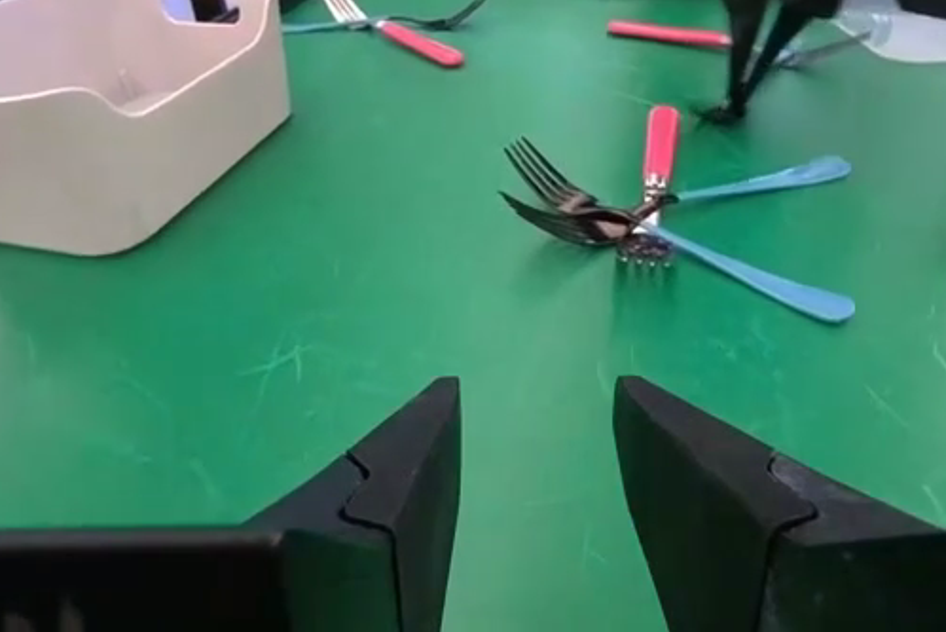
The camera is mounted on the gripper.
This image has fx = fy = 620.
Alignment to the red handle at (435, 52), two components please: lateral and vertical.
A) left by 48 mm, then up by 72 mm B) right by 48 mm, then up by 72 mm C) right by 48 mm, then down by 72 mm D) left by 48 mm, then down by 72 mm
A
Vertical misalignment, gripper frame, to the pink handle at (662, 114): how much and which way?
A) down by 33 mm B) up by 33 mm
B
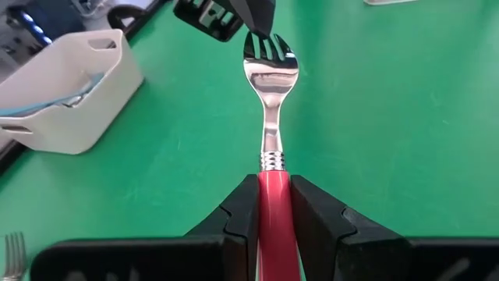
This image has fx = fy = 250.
Alignment to the fork at (270, 70), two components please: lateral and vertical.
A) left by 1 mm, then up by 46 mm B) left by 1 mm, then down by 46 mm
A
Vertical misalignment, gripper frame, to the red handle at (279, 268): how much and which way in mm?
Down by 14 mm
